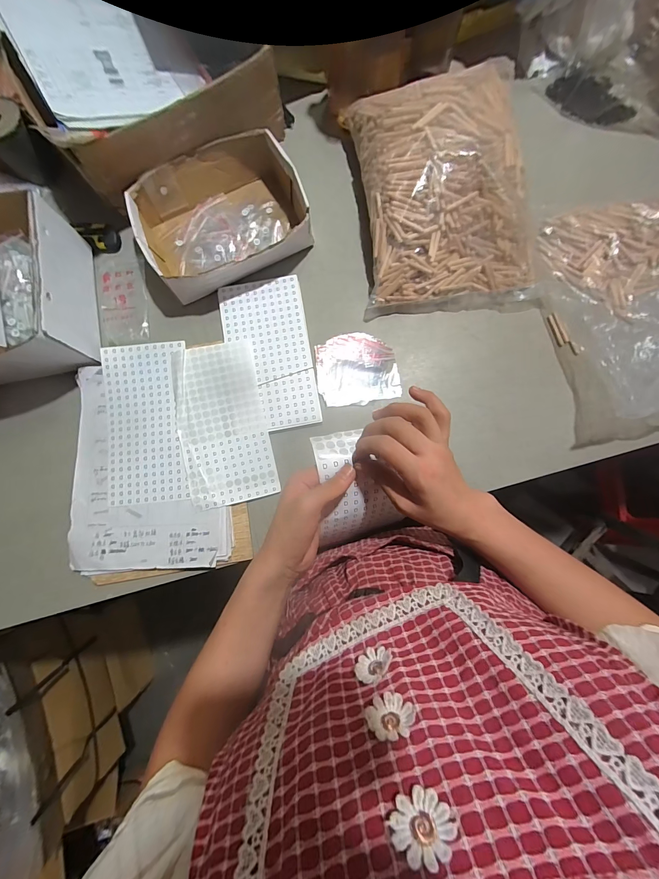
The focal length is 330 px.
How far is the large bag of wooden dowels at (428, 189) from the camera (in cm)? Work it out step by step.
Edges: (428, 77), (451, 311)
Physical size ≈ 34.4 cm
Size in the image = √((451 - 428)² + (311 - 77)²) = 235 px
Distance = focal length · physical size / size in the image = 330 · 34.4 / 235 = 48.3 cm
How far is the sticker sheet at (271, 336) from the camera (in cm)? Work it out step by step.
Edges: (253, 282), (272, 381)
Physical size ≈ 15.4 cm
Size in the image = √((272 - 253)² + (381 - 282)²) = 101 px
Distance = focal length · physical size / size in the image = 330 · 15.4 / 101 = 50.3 cm
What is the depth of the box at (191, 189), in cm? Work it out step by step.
Edges: (139, 249), (298, 175)
Physical size ≈ 26.7 cm
Size in the image = √((298 - 139)² + (249 - 175)²) = 175 px
Distance = focal length · physical size / size in the image = 330 · 26.7 / 175 = 50.3 cm
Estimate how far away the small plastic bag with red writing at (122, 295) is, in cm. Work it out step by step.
Edges: (117, 255), (125, 345)
Physical size ≈ 14.1 cm
Size in the image = √((125 - 117)² + (345 - 255)²) = 90 px
Distance = focal length · physical size / size in the image = 330 · 14.1 / 90 = 51.7 cm
